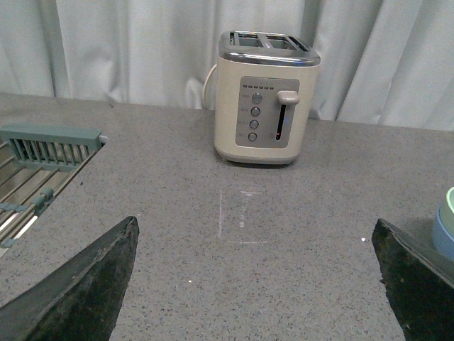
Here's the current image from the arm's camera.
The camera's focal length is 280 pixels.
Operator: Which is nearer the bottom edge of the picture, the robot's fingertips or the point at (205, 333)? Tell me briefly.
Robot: The point at (205, 333) is nearer the bottom of the picture than the robot's fingertips.
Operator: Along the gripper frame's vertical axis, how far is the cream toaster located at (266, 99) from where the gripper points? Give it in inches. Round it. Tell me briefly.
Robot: It's 2in down in the gripper's frame.
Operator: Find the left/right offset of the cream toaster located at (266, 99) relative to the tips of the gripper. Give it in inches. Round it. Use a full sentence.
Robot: Centering the tool tip on the cream toaster located at (266, 99) calls for a sideways translation of 2in to the right.
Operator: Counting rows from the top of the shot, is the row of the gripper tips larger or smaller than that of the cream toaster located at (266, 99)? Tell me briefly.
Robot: The row number is larger for the gripper tips.
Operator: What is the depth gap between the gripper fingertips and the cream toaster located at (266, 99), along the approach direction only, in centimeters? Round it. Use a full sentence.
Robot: The cream toaster located at (266, 99) lies ahead of the gripper tips, along the gripper axis, by 34cm.
